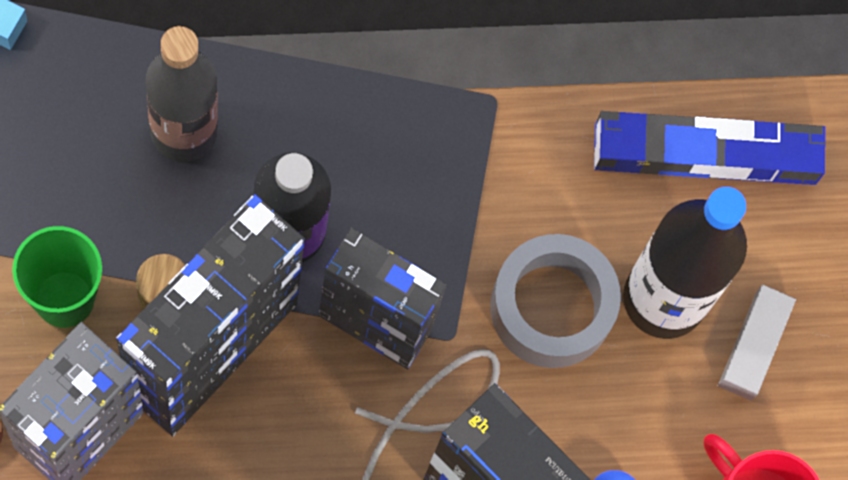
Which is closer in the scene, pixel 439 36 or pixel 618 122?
pixel 618 122

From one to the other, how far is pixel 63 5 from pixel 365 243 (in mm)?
988

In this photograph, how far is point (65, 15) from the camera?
7.785 feet

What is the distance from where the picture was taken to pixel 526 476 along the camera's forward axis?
206.9 centimetres

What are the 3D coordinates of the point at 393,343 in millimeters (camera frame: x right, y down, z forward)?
(-26, 88, 2253)

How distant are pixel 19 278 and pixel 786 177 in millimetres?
687

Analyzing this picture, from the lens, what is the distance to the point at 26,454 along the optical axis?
2.231 m

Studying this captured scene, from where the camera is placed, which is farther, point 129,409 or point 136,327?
point 129,409

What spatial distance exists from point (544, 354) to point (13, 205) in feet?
1.593

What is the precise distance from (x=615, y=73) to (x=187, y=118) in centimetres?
107.3

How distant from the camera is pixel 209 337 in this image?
6.808ft

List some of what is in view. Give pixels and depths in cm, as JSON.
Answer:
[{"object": "mug", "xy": [756, 463], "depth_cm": 227.9}]

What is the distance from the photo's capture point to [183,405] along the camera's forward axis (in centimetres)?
220.6

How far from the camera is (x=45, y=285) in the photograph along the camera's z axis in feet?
7.564

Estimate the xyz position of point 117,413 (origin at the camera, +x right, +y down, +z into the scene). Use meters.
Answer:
(-0.254, 0.144, 2.183)

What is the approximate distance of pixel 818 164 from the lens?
2349 mm

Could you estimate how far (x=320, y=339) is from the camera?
7.594 feet

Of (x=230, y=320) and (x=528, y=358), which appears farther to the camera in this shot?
(x=528, y=358)
